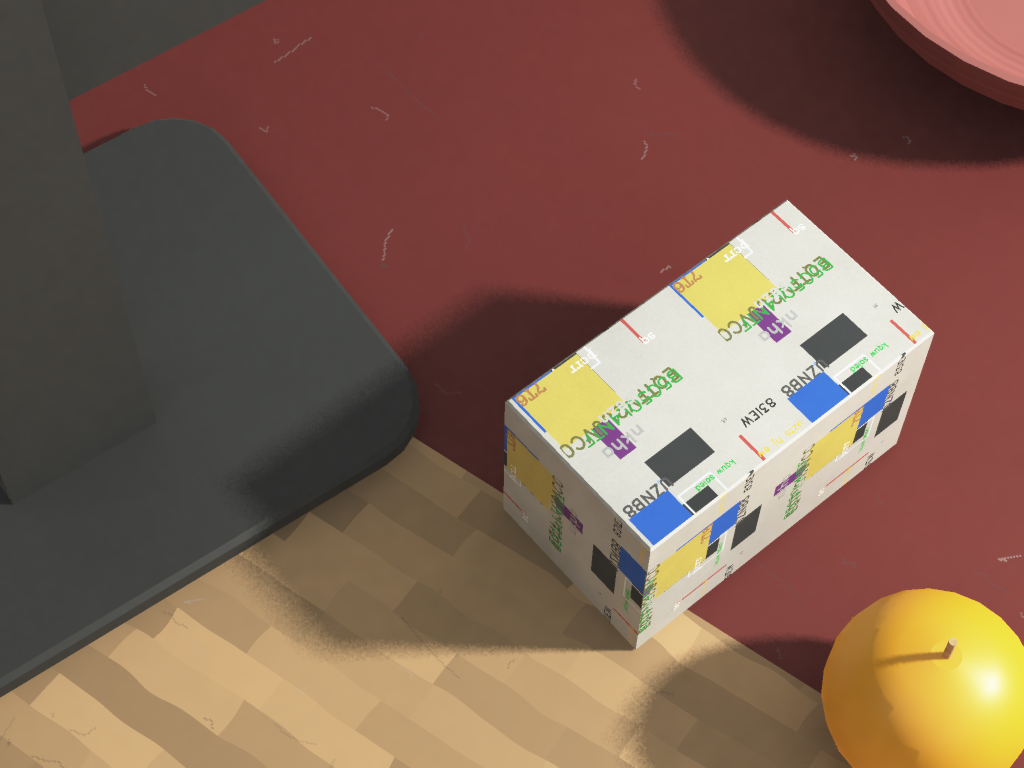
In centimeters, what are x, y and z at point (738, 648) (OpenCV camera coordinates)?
(7.4, 8.6, 67.9)

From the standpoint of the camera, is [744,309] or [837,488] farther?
[837,488]

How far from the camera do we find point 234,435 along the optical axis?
27.79 inches

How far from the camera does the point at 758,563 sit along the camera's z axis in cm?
69.5

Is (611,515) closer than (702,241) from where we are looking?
Yes

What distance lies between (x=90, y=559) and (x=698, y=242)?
0.808 ft

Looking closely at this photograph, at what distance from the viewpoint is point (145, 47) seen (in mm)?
604

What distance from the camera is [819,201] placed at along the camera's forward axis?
771 millimetres

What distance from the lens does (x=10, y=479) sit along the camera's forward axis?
0.68 meters

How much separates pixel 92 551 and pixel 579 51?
0.28 m

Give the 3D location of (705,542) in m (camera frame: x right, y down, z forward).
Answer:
(0.060, 0.049, 0.647)

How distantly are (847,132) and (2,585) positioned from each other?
35.2 cm

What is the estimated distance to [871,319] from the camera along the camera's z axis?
0.66 m

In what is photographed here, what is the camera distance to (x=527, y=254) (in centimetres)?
75.8

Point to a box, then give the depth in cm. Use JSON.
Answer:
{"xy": [710, 420], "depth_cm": 63.8}

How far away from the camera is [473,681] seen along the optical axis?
2.204 ft

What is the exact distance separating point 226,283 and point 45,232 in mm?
146

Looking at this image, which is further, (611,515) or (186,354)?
(186,354)
